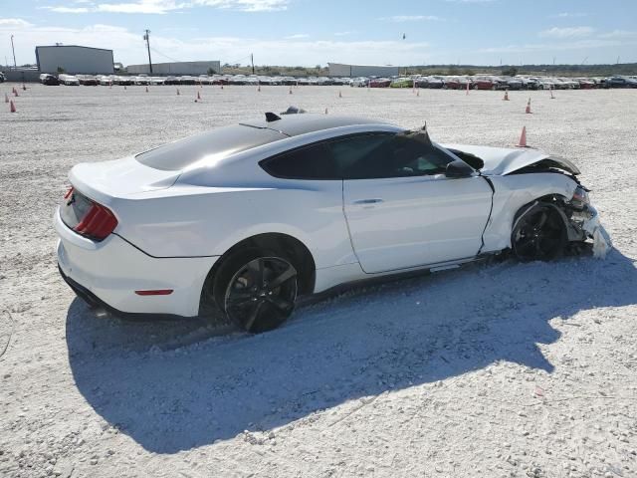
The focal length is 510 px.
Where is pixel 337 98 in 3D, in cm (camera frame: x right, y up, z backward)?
(125, 909, -3322)

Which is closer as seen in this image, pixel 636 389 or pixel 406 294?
pixel 636 389

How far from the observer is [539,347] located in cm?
375

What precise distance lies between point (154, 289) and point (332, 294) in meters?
1.60

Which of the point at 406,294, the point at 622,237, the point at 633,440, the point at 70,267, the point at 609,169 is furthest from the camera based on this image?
the point at 609,169

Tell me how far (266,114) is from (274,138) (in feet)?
1.84

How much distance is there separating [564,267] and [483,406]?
8.69 ft

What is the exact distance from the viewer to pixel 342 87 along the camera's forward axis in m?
60.6

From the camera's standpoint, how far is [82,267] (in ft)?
11.3

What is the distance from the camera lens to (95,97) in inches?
1273

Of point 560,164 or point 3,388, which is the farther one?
point 560,164

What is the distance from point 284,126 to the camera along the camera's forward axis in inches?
169

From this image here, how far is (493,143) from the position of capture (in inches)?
526

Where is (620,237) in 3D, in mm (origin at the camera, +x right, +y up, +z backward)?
(3539, 17, -6027)

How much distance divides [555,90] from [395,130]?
50.8 m

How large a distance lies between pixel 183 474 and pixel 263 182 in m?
1.97

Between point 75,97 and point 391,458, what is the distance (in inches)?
1369

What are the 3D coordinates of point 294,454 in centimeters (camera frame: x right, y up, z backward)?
(-13, -113, -271)

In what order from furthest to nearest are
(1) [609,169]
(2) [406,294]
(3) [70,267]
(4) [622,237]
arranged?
(1) [609,169]
(4) [622,237]
(2) [406,294]
(3) [70,267]

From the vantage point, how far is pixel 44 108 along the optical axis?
2294 cm

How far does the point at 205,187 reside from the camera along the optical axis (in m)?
3.54

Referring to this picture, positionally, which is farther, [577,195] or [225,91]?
[225,91]

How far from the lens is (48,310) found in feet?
13.8
